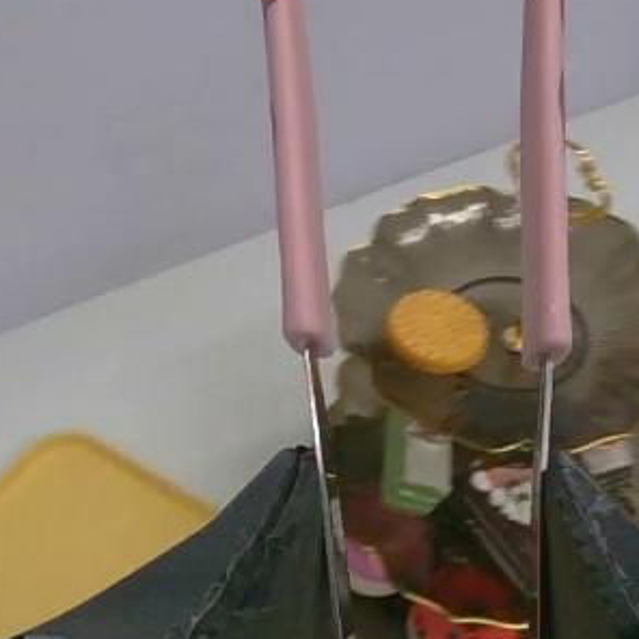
Drag the orange cookie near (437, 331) horizontally toward the nearest side edge of the frame. Which of its sides is at the back, right or left? Return JSON.
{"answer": "left"}
Would someone who claims the orange cookie lies right of the image centre be mistaken? Return JSON.
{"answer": "no"}
